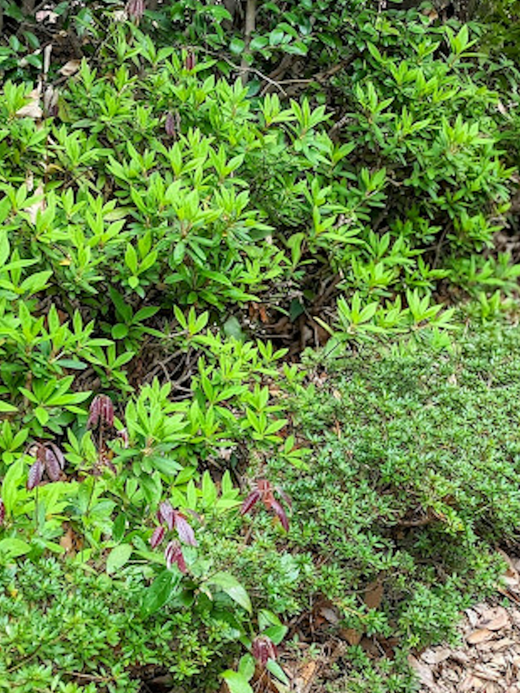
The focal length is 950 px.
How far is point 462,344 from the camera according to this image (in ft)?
12.8

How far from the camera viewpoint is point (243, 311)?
3.78m

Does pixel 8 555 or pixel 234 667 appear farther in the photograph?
pixel 234 667

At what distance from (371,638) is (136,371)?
1.21 metres

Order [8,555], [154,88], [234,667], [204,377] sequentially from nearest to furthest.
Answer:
[8,555] < [234,667] < [204,377] < [154,88]

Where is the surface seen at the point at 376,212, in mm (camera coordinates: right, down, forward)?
(543, -622, 4505)

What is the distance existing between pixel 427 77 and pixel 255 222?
1.48 metres

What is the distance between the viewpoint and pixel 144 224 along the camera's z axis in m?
3.12

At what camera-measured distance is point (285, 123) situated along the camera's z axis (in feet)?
13.1

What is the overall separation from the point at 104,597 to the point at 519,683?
5.41 ft

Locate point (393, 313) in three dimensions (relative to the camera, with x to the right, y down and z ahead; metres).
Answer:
(0.50, -0.12, 3.60)

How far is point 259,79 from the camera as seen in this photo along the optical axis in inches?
174

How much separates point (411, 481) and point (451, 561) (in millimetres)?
327

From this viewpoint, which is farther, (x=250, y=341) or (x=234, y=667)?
(x=250, y=341)

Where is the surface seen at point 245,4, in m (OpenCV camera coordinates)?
(-0.07, -1.56, 4.45)

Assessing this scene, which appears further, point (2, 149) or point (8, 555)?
point (2, 149)

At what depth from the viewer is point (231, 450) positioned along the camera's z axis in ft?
10.4

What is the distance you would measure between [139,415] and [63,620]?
27.6 inches

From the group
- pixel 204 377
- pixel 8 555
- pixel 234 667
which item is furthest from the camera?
pixel 204 377

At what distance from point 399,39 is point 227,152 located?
4.49 ft

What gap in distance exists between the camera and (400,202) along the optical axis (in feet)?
14.6

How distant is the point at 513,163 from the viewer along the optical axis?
4826mm

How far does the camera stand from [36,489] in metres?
2.27
